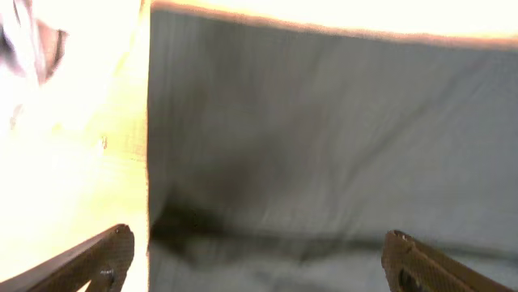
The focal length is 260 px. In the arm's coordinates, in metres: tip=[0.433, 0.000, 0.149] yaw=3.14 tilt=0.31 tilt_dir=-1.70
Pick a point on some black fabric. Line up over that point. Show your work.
Black fabric: at (333, 138)
Spot straight below the gripper: (252, 157)
Offset right in the image ≈ 0.076 m
Offset up in the image ≈ 0.019 m
Image right, in the arm's axes = (cos(yaw), sin(yaw)) = (cos(3.14), sin(3.14)) = (-1.000, 0.002)
Image up, in the arm's axes = (-sin(yaw), cos(yaw)) = (-0.002, -1.000)
Move = offset right · image right + offset up · image up = 0.076 · (-1.000, 0.002) + 0.019 · (-0.002, -1.000) = (-0.076, -0.019) m
Goal = tip + move = (0.433, 0.000) + (-0.076, -0.019) = (0.357, -0.019) m
Distance to move = √((-0.076)² + (-0.019)²) = 0.078 m
Already lined up (within 0.02 m)? 0.078 ≥ 0.02, so no
